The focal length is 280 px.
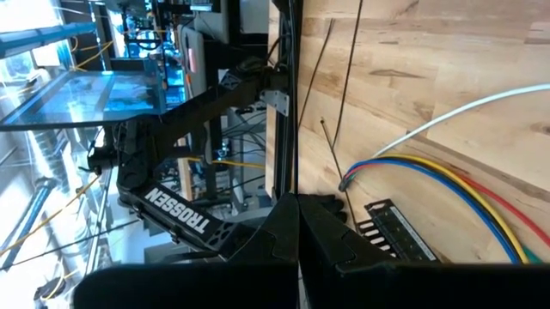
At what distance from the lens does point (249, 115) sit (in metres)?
3.107

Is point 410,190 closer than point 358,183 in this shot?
Yes

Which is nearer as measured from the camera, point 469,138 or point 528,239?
point 528,239

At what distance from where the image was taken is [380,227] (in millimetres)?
393

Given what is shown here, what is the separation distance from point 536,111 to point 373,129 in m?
0.211

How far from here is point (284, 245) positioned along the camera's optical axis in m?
0.063

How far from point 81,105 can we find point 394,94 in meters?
1.014

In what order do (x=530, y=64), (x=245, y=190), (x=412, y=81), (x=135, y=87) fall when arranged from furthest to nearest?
(x=245, y=190), (x=135, y=87), (x=412, y=81), (x=530, y=64)

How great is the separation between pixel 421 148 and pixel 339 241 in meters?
0.344

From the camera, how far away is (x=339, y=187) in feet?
1.738

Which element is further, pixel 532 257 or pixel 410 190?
pixel 410 190

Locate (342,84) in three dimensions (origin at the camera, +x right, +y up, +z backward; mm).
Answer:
(117, 131, -496)

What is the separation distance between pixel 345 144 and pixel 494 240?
270mm

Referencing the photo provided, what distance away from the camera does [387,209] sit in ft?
1.361

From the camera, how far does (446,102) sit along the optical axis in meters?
0.321

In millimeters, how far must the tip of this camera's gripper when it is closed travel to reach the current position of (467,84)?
285

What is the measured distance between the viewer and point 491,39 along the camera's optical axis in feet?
0.882

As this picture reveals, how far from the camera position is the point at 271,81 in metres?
0.632

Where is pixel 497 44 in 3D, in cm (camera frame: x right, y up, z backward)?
(21.2, 10.9, -26.5)

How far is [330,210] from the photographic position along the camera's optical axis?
56.2 centimetres

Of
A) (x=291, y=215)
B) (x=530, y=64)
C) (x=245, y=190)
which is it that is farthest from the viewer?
(x=245, y=190)

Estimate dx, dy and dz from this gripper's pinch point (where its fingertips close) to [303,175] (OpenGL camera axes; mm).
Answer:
(56, -25, -583)

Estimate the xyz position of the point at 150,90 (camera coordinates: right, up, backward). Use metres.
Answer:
(-0.536, 0.285, -1.173)

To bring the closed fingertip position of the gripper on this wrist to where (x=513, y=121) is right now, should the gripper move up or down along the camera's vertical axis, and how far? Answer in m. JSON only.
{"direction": "up", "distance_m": 0.054}

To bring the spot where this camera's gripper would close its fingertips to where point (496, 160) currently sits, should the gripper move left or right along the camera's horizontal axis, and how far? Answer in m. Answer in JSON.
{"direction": "right", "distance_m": 0.213}

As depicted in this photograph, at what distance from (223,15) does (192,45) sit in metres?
0.170

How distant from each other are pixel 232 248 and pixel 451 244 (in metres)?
0.268
